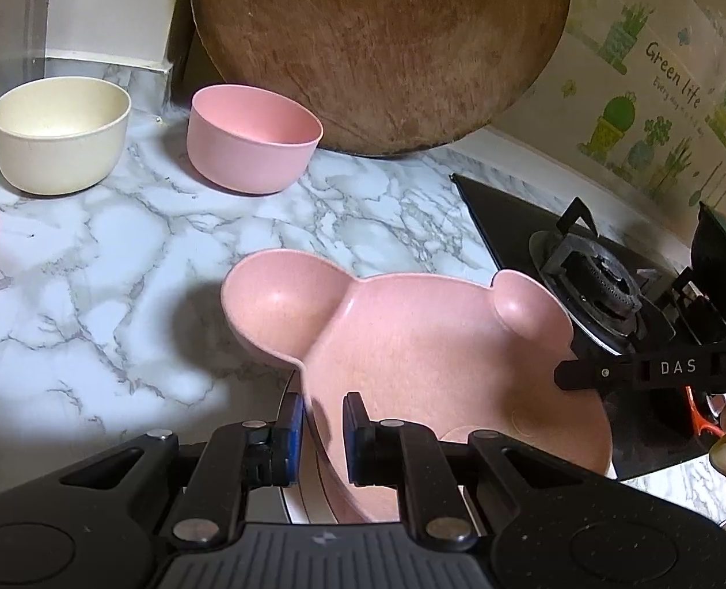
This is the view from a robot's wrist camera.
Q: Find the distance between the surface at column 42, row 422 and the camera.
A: Roughly 15.5 cm.
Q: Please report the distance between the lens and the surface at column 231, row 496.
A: Around 6.7 cm.
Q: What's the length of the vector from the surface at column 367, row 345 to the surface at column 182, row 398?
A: About 9.8 cm.
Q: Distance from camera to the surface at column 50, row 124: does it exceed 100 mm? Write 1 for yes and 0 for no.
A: 1
